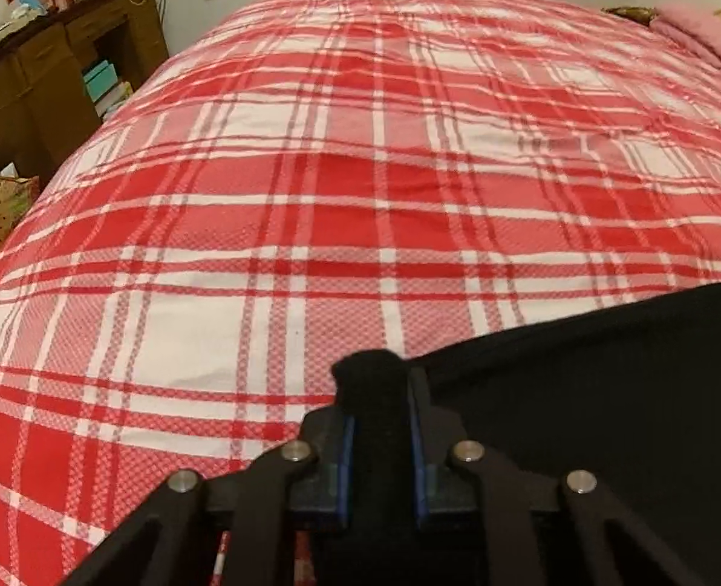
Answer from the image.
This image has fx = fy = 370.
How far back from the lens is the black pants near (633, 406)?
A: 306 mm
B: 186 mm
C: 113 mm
C
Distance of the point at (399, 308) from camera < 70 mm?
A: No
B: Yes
A
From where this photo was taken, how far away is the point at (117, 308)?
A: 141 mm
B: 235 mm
A
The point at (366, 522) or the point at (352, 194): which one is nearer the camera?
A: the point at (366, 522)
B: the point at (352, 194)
A
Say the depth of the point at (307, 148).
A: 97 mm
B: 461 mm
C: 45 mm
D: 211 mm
D
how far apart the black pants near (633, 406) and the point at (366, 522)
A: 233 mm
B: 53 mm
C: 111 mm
C
